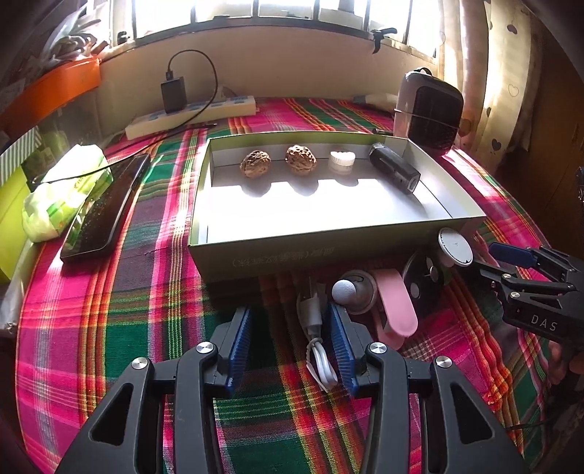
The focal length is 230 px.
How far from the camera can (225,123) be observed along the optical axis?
31.8cm

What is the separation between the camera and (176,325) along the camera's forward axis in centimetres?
11.6

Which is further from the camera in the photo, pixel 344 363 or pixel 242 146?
pixel 242 146

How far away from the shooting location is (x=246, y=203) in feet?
0.60

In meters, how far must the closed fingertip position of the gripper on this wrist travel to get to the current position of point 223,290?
0.04

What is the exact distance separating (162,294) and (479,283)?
0.25m

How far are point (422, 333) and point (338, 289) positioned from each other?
0.230ft

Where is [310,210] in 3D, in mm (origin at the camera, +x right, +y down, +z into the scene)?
(16, -30, 182)

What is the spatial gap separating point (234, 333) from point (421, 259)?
120mm

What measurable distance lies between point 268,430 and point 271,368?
0.116 ft

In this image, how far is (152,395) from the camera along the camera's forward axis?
0.175ft

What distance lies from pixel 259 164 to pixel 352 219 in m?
0.10

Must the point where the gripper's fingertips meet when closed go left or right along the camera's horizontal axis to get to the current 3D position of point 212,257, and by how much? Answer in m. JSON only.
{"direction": "left", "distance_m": 0.042}

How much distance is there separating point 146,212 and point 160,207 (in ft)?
0.05

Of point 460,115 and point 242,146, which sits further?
point 460,115

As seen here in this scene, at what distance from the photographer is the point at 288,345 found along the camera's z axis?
0.12 meters

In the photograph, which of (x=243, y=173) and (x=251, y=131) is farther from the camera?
(x=251, y=131)

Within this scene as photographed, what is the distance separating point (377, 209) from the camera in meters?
0.19

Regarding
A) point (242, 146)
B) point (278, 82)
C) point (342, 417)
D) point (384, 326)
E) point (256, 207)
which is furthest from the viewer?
point (278, 82)

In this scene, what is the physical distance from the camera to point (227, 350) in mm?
77

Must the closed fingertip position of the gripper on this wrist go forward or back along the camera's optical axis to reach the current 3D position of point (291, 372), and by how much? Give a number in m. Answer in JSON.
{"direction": "back", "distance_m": 0.025}

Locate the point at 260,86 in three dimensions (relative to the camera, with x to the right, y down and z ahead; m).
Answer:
(-0.073, -0.375, 0.423)

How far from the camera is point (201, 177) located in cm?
15.5

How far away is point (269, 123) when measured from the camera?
0.32 meters

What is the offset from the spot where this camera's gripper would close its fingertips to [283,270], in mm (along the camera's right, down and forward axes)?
(-5, -21, 7)

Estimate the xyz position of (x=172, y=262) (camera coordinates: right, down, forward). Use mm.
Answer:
(-86, 10, 145)

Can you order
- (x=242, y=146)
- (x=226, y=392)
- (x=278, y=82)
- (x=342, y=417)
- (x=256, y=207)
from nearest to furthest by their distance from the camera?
(x=226, y=392)
(x=342, y=417)
(x=256, y=207)
(x=242, y=146)
(x=278, y=82)
